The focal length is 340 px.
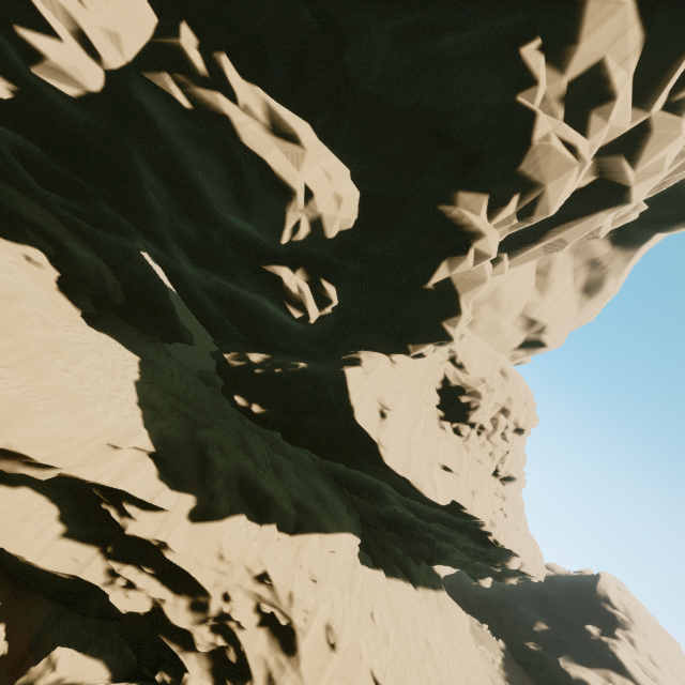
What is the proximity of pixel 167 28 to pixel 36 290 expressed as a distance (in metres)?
9.10

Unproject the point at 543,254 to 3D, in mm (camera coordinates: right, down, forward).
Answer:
(11325, -4983, 19328)

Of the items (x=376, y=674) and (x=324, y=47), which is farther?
(x=376, y=674)

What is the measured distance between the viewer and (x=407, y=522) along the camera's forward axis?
25.1m

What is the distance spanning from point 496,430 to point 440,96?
51.0 ft

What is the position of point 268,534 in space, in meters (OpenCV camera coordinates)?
(-2.86, 7.40, 13.19)

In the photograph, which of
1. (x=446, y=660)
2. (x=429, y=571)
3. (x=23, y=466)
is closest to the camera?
(x=23, y=466)

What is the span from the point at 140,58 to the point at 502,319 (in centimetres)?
2435

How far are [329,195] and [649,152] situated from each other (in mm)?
13329

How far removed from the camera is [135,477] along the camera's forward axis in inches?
421

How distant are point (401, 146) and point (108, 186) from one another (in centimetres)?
1111

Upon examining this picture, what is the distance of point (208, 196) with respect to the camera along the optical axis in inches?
499

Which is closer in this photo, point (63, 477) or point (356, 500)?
point (63, 477)

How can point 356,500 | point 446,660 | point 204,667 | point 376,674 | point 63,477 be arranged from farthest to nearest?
point 356,500, point 446,660, point 376,674, point 204,667, point 63,477

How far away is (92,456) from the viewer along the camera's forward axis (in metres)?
9.98

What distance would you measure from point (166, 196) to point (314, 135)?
634cm

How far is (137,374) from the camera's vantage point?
560 inches

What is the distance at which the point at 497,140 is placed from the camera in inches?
472

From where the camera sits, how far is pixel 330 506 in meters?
17.7

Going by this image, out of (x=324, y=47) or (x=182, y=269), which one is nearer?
(x=324, y=47)

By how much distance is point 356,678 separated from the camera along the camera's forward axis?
12383mm

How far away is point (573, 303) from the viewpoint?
28.0 meters

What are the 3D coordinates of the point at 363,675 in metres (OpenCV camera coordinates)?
(0.77, 12.28, 12.62)
